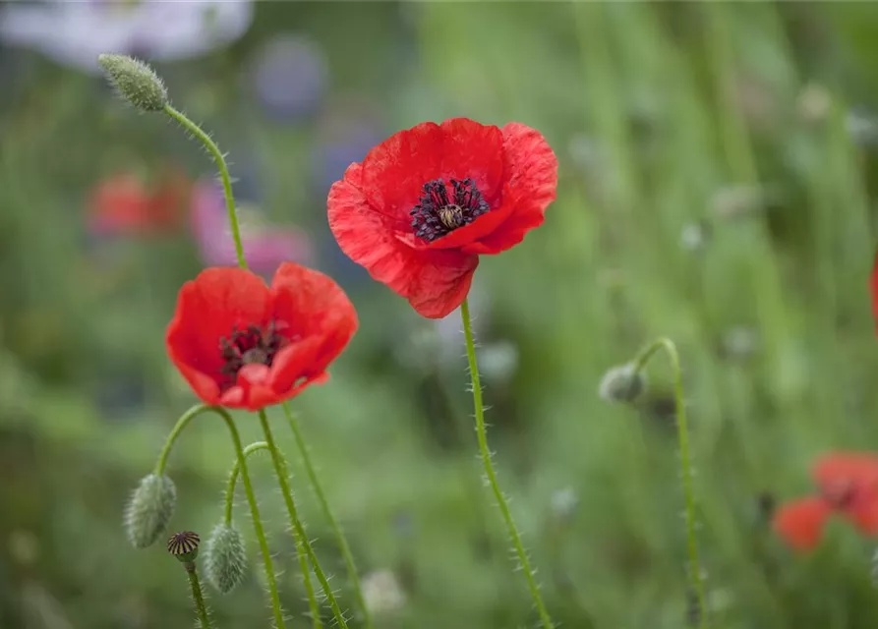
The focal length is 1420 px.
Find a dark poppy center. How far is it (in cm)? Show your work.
Position in the image: (446, 207)
Edge pixels: (412, 225), (480, 192)
Span in pixels = √((480 − 412)² + (225 − 192)²) = 76 px
Real span ≈ 2.0 cm
Distance = focal length × real span ÷ span in pixels = 1420 × 2.0 ÷ 76 = 37.4 cm
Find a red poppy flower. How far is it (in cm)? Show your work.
Position in the image: (440, 204)
Edge pixels: (344, 252), (551, 151)
Span in pixels = √((551 − 344)² + (252 − 151)²) = 230 px
Real span ≈ 5.8 cm
Distance = focal length × real span ÷ span in pixels = 1420 × 5.8 ÷ 230 = 35.8 cm
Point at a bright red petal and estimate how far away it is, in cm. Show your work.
Position in the image: (395, 253)
Edge pixels: (328, 198), (458, 304)
Span in pixels = √((458 − 328)² + (304 − 198)²) = 168 px
Real span ≈ 4.1 cm
Distance = focal length × real span ÷ span in pixels = 1420 × 4.1 ÷ 168 = 34.7 cm
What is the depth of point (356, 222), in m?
0.357
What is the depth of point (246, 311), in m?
0.351
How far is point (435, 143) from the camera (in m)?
0.370
